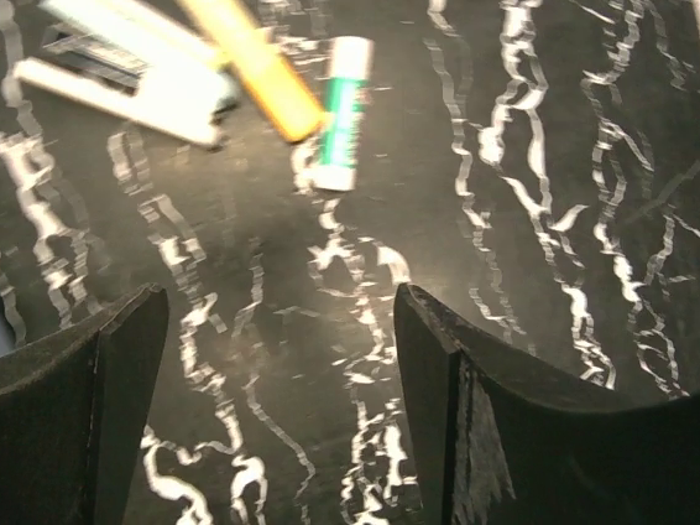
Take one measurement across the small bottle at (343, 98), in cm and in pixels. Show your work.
Actual size ~ 8.2 cm
Edge pixels: (331, 190), (352, 38)
Size in the image = sqrt((352 - 331)**2 + (190 - 38)**2) = 153 px
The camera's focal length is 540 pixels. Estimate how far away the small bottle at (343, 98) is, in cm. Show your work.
Depth = focal length * actual size / size in the image = 540 * 8.2 / 153 = 28.9 cm
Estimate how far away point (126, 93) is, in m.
0.271
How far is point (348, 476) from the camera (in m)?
0.322
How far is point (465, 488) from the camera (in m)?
0.085
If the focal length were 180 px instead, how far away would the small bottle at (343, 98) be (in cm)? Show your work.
Depth = focal length * actual size / size in the image = 180 * 8.2 / 153 = 9.6 cm
